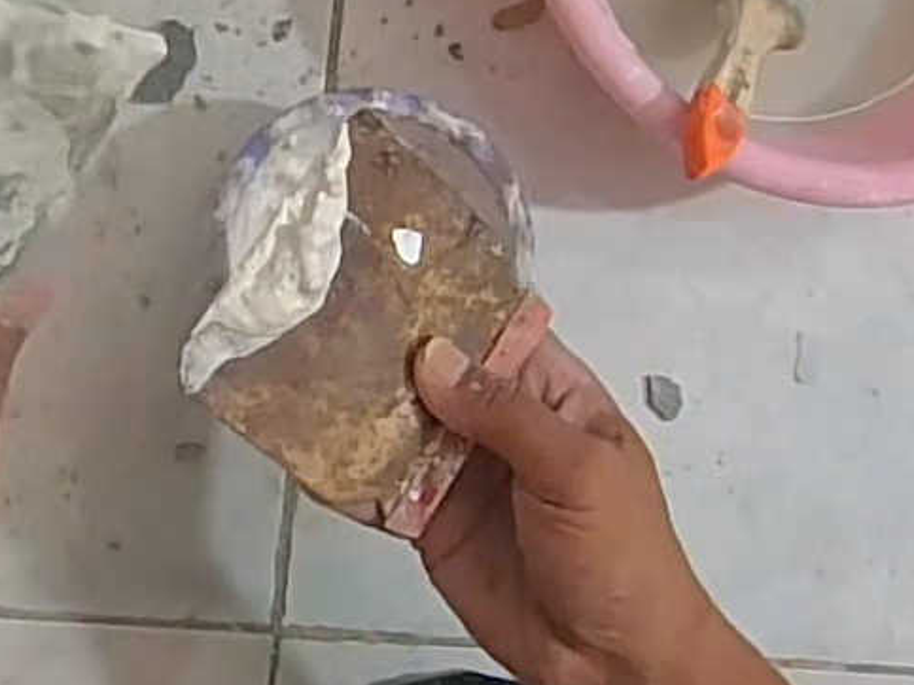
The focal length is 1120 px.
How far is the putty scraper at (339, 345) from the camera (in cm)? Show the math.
Edge pixels: (469, 127), (269, 462)
Real size ≈ 12.0 cm
Apparent size = √((469 - 269)² + (462 - 127)²) = 390 px
Depth = focal length × real size / apparent size = 1120 × 12.0 / 390 = 34.5 cm
